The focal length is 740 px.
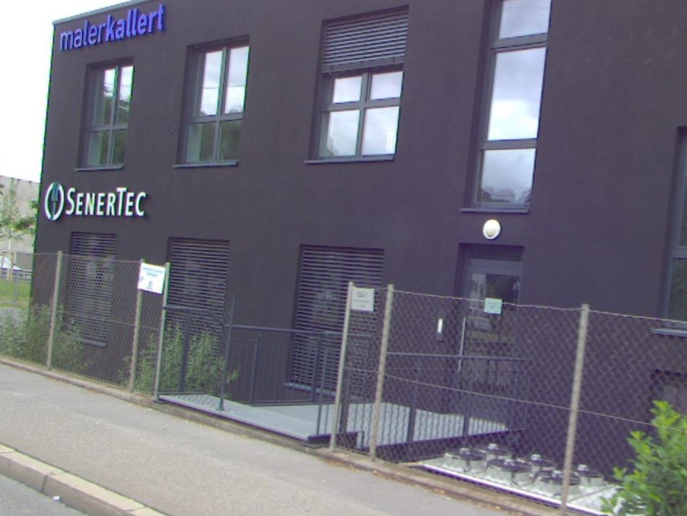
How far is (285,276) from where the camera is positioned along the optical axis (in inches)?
542

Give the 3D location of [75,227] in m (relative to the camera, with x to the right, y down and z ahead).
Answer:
(-6.18, -0.62, 19.18)

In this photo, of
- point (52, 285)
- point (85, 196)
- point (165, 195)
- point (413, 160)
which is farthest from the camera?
point (85, 196)

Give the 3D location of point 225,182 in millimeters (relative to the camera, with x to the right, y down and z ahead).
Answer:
(-2204, -1379, 15297)

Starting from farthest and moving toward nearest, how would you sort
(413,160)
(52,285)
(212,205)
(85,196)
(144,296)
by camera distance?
(85,196)
(212,205)
(413,160)
(52,285)
(144,296)

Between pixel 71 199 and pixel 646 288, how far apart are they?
1450cm

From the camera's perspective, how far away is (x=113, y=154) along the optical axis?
18.8m

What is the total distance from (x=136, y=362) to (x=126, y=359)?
0.61 ft

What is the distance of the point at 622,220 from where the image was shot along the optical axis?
30.2ft

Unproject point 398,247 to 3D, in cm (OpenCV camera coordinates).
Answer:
(89, -17, 1193)

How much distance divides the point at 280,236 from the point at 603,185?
20.8ft

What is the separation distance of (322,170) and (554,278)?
16.6 ft

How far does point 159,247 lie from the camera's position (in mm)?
16597

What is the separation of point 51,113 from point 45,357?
29.4 feet

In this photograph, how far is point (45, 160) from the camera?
20346 mm

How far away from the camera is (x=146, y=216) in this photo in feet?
56.0

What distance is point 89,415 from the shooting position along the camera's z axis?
850cm

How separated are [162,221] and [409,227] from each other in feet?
22.2

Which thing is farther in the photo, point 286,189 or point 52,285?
point 286,189

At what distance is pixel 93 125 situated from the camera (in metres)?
19.5

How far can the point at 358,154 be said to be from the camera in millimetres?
13047

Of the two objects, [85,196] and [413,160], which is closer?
[413,160]

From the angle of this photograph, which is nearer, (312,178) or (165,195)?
(312,178)
